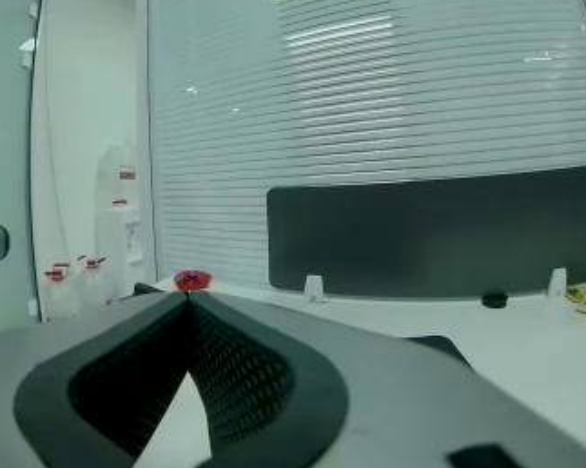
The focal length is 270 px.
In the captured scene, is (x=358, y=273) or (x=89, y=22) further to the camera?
(x=89, y=22)

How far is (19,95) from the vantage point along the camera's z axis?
33.08 inches

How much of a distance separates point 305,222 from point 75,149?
68.81 inches

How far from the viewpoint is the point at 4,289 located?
95.9 cm

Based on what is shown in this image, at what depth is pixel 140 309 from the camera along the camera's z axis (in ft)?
0.30

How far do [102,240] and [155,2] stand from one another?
1.73m

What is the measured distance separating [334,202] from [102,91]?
1.96 m

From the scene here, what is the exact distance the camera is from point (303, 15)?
0.57m

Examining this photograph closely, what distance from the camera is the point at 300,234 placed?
644mm

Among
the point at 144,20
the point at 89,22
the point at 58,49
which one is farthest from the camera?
the point at 89,22

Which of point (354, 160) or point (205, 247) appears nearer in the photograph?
point (354, 160)

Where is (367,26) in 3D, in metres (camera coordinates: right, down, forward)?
(0.207, -0.457, 0.544)

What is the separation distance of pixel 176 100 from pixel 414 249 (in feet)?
2.37

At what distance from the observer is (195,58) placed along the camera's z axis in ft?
2.13

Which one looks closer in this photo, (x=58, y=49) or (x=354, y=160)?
(x=354, y=160)

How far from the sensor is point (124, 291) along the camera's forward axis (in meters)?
1.81

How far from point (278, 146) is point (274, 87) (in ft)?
0.49

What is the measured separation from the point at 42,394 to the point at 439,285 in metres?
0.66

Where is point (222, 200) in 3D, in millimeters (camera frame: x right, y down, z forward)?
(-185, -85, 718)

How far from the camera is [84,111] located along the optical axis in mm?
1393

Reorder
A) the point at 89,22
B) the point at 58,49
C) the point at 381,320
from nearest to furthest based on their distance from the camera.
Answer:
the point at 381,320 < the point at 58,49 < the point at 89,22

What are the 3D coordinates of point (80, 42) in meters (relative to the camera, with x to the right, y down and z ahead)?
(-1.400, -1.283, 1.182)

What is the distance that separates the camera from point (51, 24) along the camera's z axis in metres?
0.92
